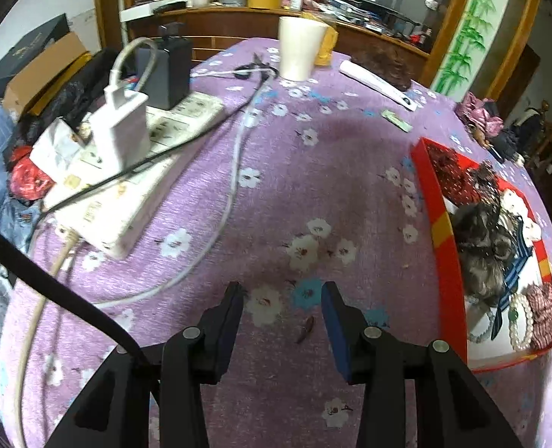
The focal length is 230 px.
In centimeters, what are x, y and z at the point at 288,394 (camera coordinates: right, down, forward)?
(0.7, 10.3, 11.3)

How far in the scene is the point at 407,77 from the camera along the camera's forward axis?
1.189ft

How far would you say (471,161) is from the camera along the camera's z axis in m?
0.227

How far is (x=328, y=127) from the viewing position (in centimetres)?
25.4

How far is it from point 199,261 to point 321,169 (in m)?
0.137

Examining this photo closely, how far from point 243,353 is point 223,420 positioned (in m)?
0.047

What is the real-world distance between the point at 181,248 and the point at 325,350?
0.121m

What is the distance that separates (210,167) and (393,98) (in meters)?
0.357

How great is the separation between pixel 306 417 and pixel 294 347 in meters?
0.048

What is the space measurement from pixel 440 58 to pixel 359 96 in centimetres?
51.7

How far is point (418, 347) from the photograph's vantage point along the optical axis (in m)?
0.066

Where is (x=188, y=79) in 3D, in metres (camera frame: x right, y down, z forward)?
(-0.087, -0.143, 0.187)

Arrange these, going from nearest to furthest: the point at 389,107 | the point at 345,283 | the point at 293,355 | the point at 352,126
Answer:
the point at 293,355 < the point at 345,283 < the point at 352,126 < the point at 389,107

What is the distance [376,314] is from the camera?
14.5 centimetres

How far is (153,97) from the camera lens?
0.583ft

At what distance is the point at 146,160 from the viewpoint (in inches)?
5.76

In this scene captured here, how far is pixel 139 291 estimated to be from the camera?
13.5 cm

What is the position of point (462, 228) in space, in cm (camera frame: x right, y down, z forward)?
(16.5, 0.3, 15.8)

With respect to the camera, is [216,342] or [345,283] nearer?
[216,342]

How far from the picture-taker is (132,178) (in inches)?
5.76

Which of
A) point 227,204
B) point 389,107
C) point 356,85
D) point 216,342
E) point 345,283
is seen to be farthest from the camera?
point 356,85

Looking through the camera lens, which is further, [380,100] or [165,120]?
[380,100]
